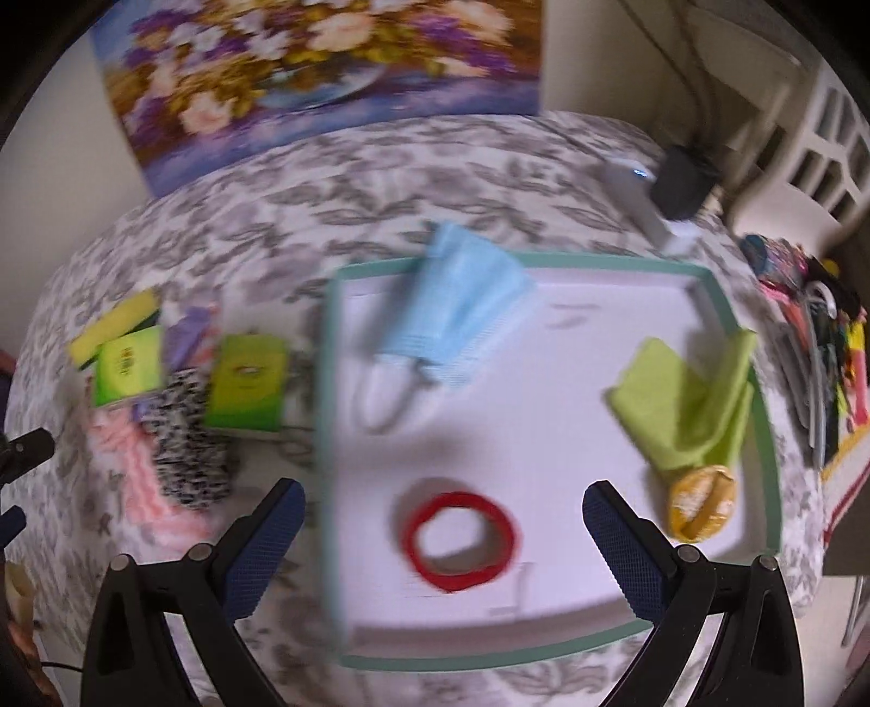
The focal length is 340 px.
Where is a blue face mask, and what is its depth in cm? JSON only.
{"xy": [463, 305], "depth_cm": 16.6}
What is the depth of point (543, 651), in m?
0.121
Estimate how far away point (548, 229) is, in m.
0.243
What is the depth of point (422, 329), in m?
0.154
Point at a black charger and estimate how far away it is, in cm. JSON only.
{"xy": [680, 180], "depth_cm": 18.0}
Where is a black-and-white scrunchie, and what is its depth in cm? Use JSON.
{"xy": [191, 457], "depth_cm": 15.3}
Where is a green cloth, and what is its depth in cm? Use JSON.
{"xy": [691, 403], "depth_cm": 18.2}
